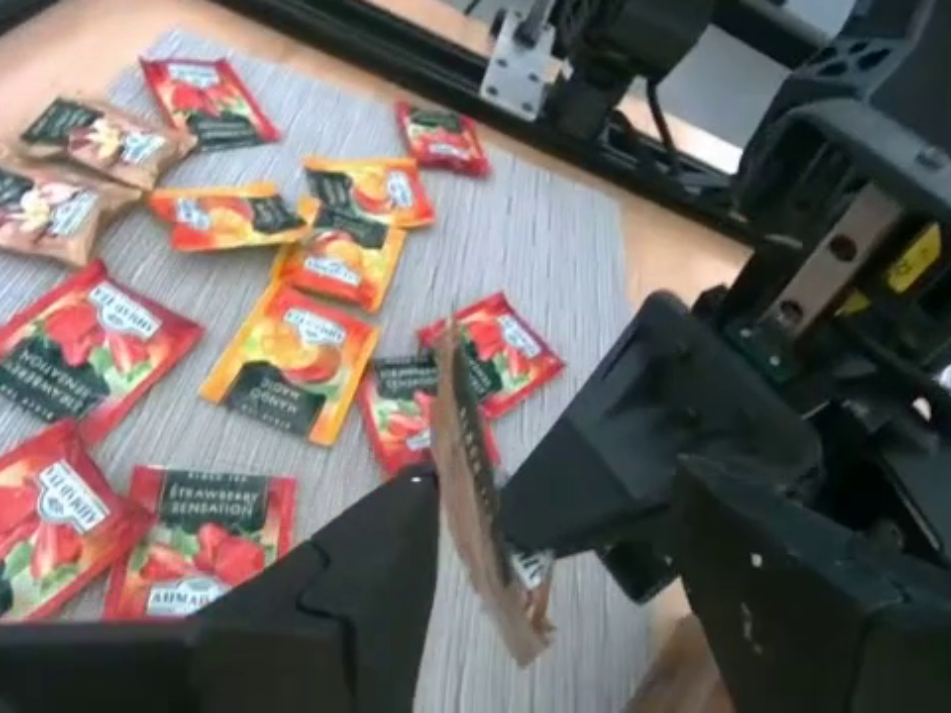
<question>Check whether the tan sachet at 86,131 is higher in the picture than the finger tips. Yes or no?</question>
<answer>Yes.</answer>
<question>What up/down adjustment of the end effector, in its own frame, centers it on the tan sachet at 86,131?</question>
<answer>Shift 5.6 centimetres up.</answer>
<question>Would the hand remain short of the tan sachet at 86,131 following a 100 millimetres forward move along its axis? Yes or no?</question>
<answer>yes</answer>
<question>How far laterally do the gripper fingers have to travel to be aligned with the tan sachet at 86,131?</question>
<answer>About 23.9 centimetres left, I think.</answer>
